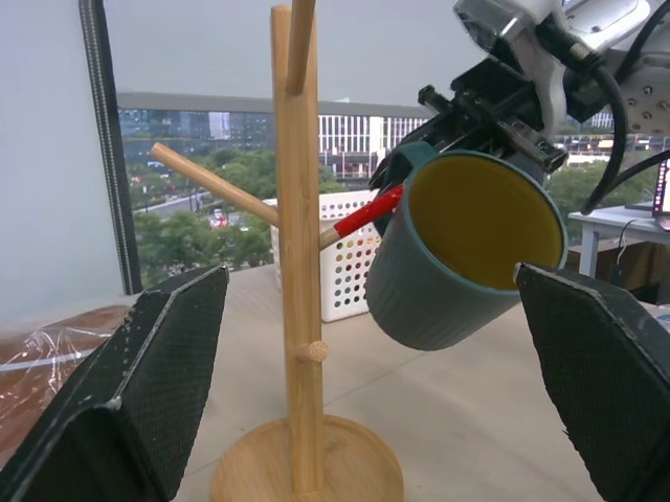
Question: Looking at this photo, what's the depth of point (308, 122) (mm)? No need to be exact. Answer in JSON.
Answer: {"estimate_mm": 204}

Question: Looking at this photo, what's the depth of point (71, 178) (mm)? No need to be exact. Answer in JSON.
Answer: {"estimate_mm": 601}

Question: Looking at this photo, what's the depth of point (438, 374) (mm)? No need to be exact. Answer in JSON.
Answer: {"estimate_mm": 407}

